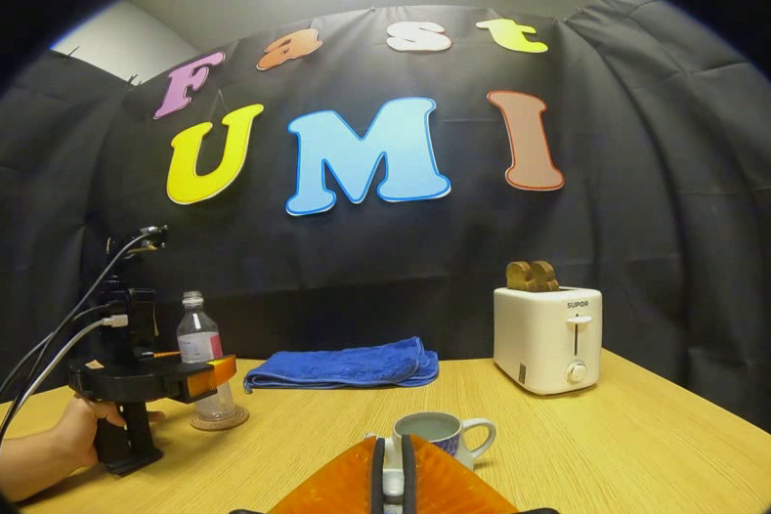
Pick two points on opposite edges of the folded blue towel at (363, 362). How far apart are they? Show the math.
Actual size ~ 34.6 cm
Edge pixels: (254, 367), (438, 360)
Size in pixels = sqrt((438 - 254)**2 + (367 - 360)**2) = 184 px
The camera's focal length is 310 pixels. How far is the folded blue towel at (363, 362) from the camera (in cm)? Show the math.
Distance from the camera = focal length * actual size / size in pixels = 310 * 34.6 / 184 = 58.3 cm
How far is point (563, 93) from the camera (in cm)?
53.9
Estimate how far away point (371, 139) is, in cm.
59.0
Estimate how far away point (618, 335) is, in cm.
56.3
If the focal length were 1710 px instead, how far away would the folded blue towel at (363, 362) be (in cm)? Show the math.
Distance from the camera = focal length * actual size / size in pixels = 1710 * 34.6 / 184 = 321.6 cm
